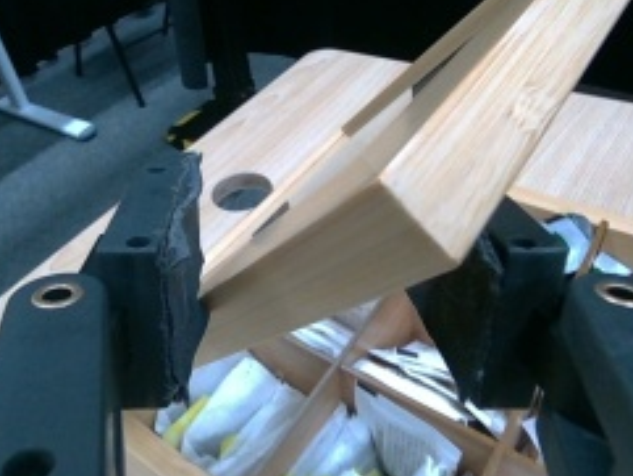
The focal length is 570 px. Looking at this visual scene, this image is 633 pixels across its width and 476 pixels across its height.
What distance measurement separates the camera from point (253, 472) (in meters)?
0.22

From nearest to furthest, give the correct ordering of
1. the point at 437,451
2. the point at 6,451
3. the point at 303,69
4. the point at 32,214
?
the point at 6,451
the point at 437,451
the point at 303,69
the point at 32,214

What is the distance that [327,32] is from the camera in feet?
3.22

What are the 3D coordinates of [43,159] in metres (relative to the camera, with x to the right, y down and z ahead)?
(-0.853, -0.246, 1.701)

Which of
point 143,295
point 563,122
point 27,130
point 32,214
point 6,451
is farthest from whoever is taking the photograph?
point 27,130

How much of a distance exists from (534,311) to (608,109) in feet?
1.61

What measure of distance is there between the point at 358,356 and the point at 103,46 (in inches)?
93.09

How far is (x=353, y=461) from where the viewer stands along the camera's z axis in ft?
0.80

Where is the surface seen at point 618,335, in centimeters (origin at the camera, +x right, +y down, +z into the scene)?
(3.4, 1.1, 6.8)

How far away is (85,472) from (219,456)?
0.22 meters

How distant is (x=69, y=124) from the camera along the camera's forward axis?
176.6 cm

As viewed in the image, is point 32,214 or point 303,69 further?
point 32,214

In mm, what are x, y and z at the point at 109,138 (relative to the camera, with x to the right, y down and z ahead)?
(-665, -320, 1762)

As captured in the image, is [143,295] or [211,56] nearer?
[143,295]

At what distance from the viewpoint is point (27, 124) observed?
1.86 meters

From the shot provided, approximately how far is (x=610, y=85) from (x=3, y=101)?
1.99 meters

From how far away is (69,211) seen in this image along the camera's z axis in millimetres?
1505

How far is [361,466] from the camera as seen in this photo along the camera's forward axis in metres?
0.25

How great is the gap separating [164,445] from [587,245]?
216 millimetres

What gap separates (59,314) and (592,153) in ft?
1.54

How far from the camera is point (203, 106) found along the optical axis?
5.632 feet

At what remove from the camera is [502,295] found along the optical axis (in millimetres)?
80

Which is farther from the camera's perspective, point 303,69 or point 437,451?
point 303,69
